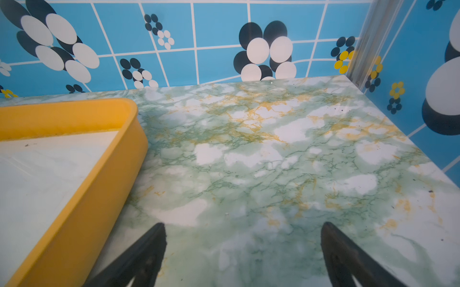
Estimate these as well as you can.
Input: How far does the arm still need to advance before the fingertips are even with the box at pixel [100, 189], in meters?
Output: The box at pixel [100, 189]: 0.047 m.
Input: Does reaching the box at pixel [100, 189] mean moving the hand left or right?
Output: The box at pixel [100, 189]? left.
